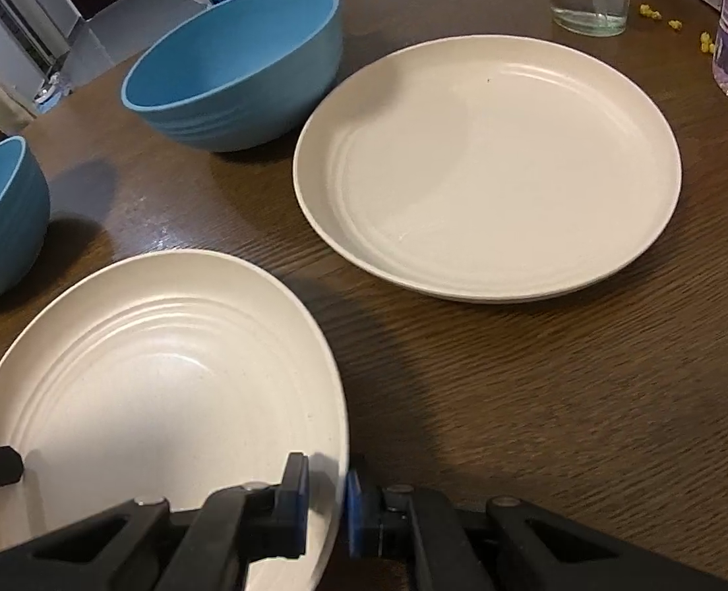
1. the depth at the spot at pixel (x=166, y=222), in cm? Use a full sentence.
The spot at pixel (x=166, y=222) lies at roughly 29.8 cm from the camera.
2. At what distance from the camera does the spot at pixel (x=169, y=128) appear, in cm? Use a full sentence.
Measured from the camera, the spot at pixel (x=169, y=128) is 25.9 cm away.
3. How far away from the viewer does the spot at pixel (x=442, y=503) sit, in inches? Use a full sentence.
Along the camera's viewing axis, the spot at pixel (x=442, y=503) is 3.5 in out.
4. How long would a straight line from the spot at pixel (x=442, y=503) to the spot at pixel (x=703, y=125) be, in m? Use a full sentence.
The vector from the spot at pixel (x=442, y=503) to the spot at pixel (x=703, y=125) has a length of 0.292 m.
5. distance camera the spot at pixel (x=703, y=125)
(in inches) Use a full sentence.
The spot at pixel (x=703, y=125) is at a depth of 9.4 in.
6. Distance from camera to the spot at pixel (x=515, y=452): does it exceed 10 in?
no
